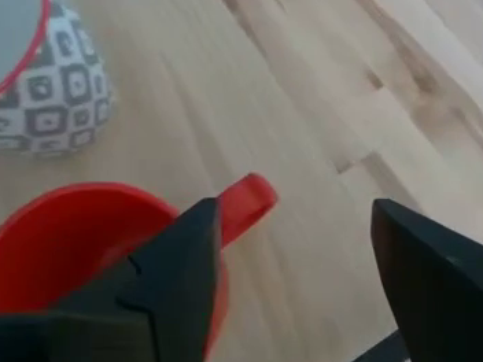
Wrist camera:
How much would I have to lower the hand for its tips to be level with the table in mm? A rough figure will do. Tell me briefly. The tips are 283 mm up.
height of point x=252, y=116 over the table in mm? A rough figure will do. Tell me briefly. It's 144 mm up.
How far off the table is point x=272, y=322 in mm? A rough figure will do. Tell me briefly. It's 142 mm up.
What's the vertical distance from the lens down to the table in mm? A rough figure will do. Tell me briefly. It's 393 mm up.
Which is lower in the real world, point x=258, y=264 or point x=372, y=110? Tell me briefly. It's point x=372, y=110.
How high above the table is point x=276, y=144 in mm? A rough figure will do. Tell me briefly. Its height is 144 mm.
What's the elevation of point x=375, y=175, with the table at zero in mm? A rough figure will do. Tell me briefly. It's 0 mm up.
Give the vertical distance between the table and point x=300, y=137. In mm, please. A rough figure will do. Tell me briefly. Its height is 144 mm.
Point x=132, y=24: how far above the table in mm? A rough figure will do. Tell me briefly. It's 145 mm up.
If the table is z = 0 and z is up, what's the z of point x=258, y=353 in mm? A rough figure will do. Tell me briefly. Its height is 141 mm.
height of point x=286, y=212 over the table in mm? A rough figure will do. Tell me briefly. It's 144 mm up.
